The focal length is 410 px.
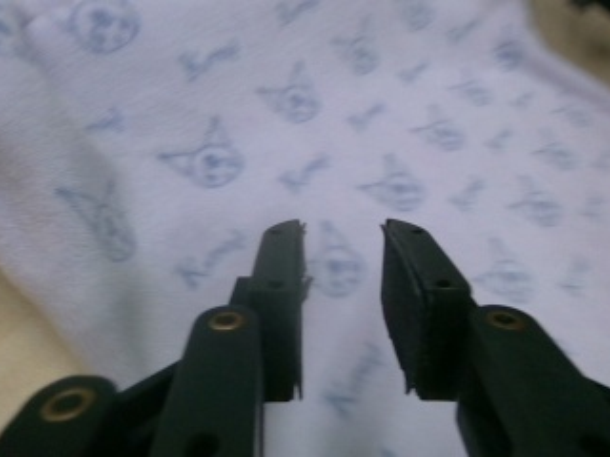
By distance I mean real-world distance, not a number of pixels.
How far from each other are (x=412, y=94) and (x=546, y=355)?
185 mm

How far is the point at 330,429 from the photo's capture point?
4.19 inches

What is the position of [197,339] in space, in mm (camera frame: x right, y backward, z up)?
(-17, -65, -18)

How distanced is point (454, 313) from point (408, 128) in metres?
0.149

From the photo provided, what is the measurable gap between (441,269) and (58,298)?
0.100 metres

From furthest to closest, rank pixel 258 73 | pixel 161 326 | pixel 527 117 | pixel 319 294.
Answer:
1. pixel 527 117
2. pixel 258 73
3. pixel 319 294
4. pixel 161 326

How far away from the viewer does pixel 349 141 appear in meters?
0.187

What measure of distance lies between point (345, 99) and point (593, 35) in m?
0.301

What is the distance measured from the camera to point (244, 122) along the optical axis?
0.170m

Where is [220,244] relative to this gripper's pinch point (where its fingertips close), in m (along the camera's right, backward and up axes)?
(-0.036, -0.017, 0.001)

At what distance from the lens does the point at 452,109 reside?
0.745 feet

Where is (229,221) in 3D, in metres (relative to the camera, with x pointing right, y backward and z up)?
(-0.025, -0.139, 0.002)

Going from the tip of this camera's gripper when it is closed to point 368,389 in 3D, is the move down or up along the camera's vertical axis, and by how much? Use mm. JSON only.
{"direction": "down", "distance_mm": 40}

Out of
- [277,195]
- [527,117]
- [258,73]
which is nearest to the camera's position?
[277,195]

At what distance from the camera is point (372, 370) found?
0.405 ft

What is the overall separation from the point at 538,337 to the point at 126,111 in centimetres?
14.3

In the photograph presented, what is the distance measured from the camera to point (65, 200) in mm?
110

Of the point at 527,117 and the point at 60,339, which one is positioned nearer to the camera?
the point at 60,339

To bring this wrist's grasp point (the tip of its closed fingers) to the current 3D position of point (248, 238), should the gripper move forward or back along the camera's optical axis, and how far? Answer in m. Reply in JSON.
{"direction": "forward", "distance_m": 0.024}

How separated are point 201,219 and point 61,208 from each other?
4.0 cm

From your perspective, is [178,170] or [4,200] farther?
[178,170]

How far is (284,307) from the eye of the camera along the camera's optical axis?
2.98 inches

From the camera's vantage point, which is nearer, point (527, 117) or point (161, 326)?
point (161, 326)

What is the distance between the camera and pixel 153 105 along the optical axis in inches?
6.09

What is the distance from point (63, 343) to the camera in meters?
0.109

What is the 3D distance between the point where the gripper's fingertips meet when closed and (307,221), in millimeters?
45

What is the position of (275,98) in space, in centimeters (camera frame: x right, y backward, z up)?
(-1.3, -18.2, 5.8)
